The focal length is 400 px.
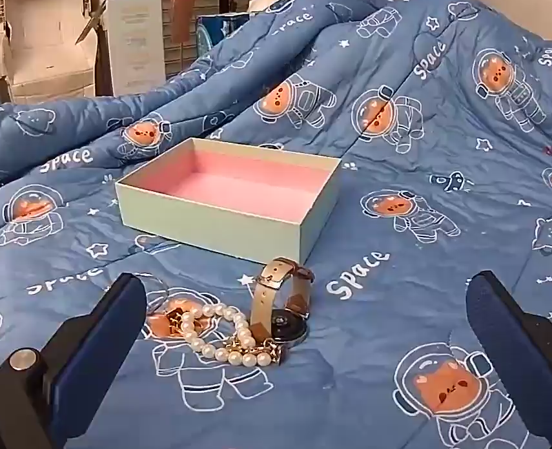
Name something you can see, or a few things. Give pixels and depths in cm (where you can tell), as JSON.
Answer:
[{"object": "small gold charm", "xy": [175, 317], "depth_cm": 28.8}, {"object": "pearl bracelet", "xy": [227, 334]}, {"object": "watch", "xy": [281, 302]}]

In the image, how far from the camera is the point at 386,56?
507 mm

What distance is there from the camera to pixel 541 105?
460 mm

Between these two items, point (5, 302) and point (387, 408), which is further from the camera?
point (5, 302)

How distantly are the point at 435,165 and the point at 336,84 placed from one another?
17.9cm

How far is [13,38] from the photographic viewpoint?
1.100 m

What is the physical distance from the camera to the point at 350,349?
26.5 centimetres

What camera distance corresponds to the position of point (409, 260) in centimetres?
34.7

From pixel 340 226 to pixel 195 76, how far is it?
383mm

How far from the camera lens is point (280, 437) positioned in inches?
7.91

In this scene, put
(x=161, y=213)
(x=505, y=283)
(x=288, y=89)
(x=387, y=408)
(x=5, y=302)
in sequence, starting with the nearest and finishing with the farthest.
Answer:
(x=387, y=408) → (x=5, y=302) → (x=505, y=283) → (x=161, y=213) → (x=288, y=89)

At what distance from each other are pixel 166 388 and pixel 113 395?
0.034 m

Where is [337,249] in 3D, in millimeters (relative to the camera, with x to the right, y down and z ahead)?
(57, 23, 369)

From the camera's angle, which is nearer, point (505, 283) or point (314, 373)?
point (314, 373)

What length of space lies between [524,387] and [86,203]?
17.68 inches

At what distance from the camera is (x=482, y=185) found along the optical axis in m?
0.467

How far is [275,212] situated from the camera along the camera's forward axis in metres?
0.431

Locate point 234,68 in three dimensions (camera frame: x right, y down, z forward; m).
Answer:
(-0.064, -0.228, 0.550)
